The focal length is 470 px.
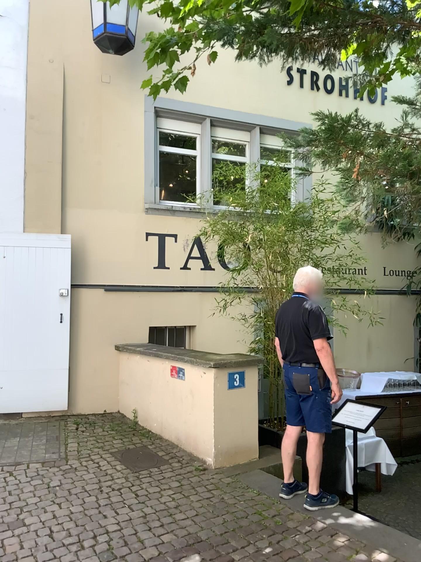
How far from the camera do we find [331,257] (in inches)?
194

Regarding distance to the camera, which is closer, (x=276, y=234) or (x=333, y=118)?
(x=333, y=118)

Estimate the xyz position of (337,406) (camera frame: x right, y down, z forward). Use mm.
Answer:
(941, 943, 3486)

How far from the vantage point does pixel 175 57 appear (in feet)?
14.4

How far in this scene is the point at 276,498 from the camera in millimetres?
3529

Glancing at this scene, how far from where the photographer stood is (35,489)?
365 cm

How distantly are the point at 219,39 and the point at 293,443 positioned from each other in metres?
3.37

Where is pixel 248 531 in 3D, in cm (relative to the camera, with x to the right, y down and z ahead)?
(23, 162, 302)

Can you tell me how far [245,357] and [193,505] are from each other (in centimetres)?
148

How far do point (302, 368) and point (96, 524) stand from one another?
5.78 feet

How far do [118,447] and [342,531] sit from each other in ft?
7.76

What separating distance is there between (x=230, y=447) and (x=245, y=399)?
453mm

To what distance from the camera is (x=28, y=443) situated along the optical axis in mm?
4637

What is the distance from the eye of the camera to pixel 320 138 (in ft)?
7.56

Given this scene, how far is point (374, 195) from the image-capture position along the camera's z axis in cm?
246

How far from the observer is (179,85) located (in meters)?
4.47

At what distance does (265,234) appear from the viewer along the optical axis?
4918 mm

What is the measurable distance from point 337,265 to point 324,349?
1.85 m

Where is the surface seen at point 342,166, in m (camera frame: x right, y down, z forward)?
(0.67, -0.57, 2.39)
